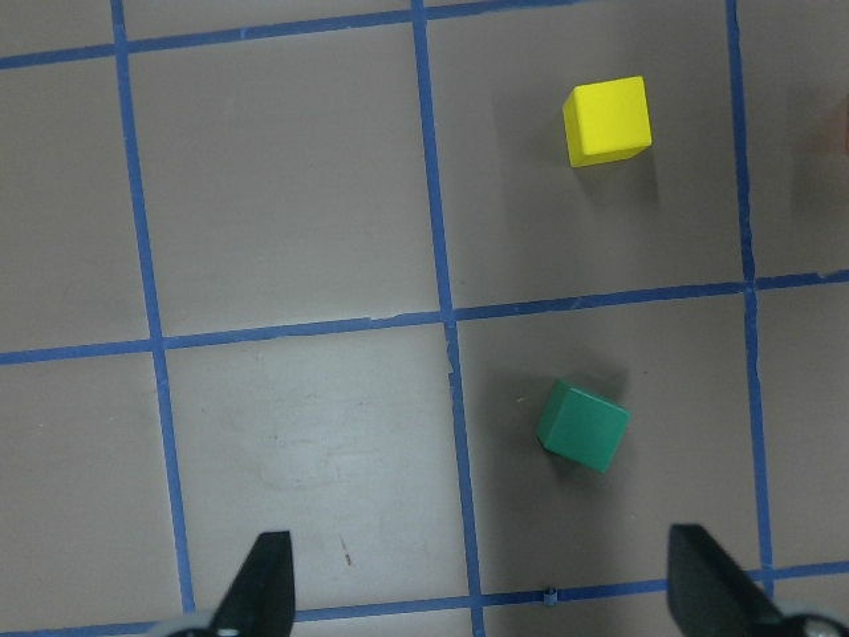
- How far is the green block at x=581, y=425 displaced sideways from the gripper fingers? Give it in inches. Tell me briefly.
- Looks like 3.9 inches right.
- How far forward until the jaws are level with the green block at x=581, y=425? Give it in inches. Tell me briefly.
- Estimated 11.5 inches.
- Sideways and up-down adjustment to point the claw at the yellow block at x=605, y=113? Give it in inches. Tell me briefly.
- You'd go 4.4 inches right and 6.8 inches up.
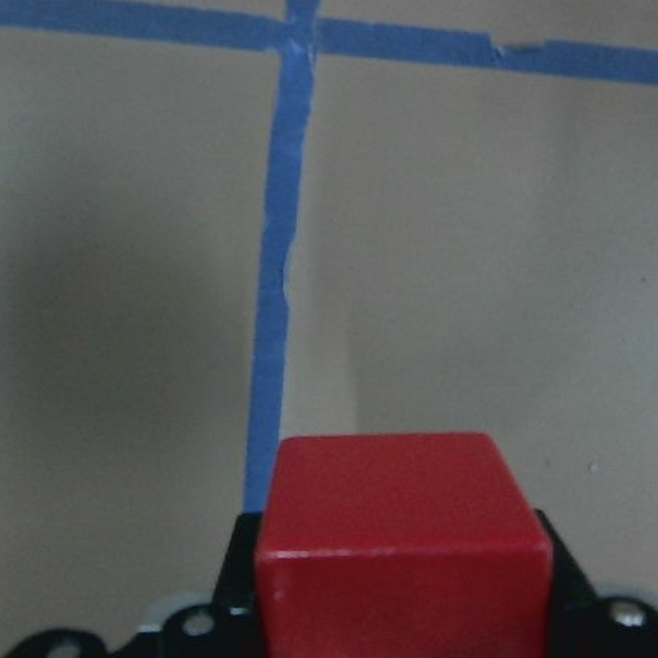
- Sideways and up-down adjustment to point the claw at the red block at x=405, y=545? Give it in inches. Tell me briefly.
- You'd go 0.0 inches right and 0.7 inches up.
